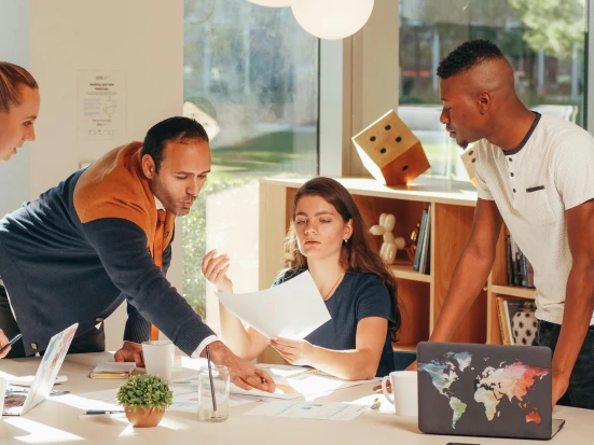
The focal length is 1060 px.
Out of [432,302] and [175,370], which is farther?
[432,302]

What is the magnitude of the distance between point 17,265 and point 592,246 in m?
1.67

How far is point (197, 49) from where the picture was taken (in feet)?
17.8

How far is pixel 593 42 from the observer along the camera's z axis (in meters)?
5.59

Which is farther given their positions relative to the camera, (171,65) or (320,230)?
(171,65)

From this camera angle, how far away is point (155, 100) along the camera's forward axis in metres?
4.74

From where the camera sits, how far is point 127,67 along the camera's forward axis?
4663 mm

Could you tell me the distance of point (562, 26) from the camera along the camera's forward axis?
18.7 ft

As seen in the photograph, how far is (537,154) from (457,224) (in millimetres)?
1916

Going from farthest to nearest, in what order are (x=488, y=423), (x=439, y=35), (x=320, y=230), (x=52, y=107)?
(x=439, y=35)
(x=52, y=107)
(x=320, y=230)
(x=488, y=423)

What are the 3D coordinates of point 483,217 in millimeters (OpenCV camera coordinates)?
(540, -16, 3107)

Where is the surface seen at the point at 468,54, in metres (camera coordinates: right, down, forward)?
(0.45, -0.44, 2.83)

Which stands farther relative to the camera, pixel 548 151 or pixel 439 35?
pixel 439 35

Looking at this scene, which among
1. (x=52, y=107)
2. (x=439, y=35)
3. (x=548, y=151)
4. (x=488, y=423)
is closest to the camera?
(x=488, y=423)

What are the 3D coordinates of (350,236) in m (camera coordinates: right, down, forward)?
(0.17, 0.05, 3.45)

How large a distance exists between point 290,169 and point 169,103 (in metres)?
1.16

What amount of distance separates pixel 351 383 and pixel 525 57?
334 cm

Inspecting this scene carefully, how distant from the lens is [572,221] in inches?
107

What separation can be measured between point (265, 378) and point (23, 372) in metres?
0.75

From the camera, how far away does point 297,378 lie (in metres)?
3.00

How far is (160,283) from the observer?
2.80m

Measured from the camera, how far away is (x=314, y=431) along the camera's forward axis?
7.85ft

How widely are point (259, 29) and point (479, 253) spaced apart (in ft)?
9.27
